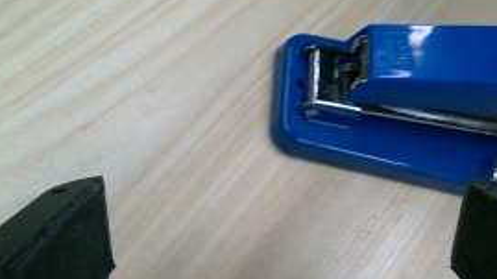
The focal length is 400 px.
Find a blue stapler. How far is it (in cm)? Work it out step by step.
Position in the image: (436, 108)
Opposite edges: (458, 190), (462, 26)
Size in the image = sqrt((462 - 458)^2 + (190 - 26)^2) = 164 px
Real size: about 6.0 cm
Distance from the camera = focal length * real size / size in the image = 400 * 6.0 / 164 = 14.6 cm
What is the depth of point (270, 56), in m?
0.163
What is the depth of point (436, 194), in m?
0.163
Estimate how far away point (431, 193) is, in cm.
16.2
